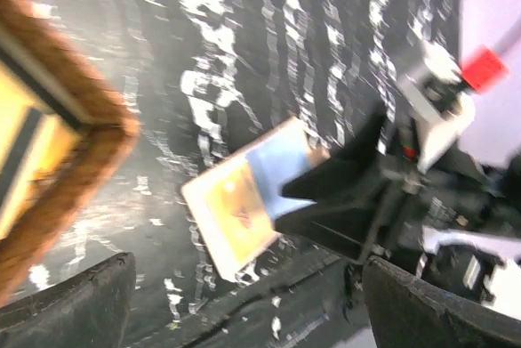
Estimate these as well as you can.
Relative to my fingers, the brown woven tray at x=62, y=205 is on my left.
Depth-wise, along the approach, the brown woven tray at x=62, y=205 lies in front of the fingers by 6.6 centimetres.
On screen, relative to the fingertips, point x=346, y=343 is lower.
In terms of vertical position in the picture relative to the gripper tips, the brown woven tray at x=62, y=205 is further up.
